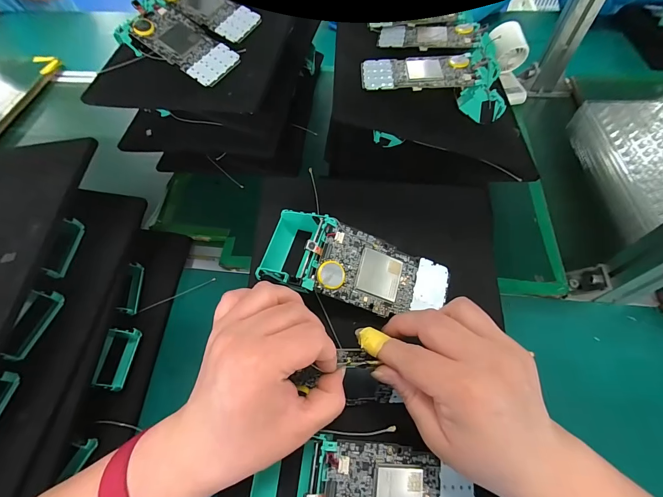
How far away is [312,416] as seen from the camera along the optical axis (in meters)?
0.201

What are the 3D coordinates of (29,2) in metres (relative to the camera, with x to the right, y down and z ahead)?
(-0.896, -0.730, 0.955)

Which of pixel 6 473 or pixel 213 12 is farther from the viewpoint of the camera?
pixel 213 12

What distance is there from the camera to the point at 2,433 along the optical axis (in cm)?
29.3

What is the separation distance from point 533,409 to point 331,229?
0.192 m

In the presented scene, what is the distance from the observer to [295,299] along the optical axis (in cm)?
22.8

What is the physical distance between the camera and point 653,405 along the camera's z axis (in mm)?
366

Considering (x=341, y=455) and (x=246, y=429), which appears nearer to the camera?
(x=246, y=429)

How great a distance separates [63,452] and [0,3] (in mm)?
1273

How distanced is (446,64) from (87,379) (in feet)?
1.769

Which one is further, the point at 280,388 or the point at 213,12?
the point at 213,12

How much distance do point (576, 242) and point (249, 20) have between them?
604mm

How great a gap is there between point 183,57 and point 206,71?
3.3 centimetres

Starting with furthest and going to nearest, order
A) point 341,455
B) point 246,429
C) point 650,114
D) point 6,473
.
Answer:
point 650,114 > point 6,473 > point 341,455 > point 246,429

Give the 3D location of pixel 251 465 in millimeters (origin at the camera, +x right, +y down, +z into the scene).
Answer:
(-46, 125, 185)

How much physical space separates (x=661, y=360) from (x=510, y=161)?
29.5 cm

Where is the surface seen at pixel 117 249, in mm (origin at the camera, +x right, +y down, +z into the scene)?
(-258, 1, 387)

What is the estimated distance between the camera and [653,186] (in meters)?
0.432

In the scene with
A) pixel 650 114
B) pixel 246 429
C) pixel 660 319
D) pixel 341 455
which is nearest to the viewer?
pixel 246 429

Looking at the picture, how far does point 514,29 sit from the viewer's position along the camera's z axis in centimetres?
56.3

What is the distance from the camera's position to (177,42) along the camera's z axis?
1.350ft

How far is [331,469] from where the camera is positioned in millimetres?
220

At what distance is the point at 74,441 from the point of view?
1.076ft
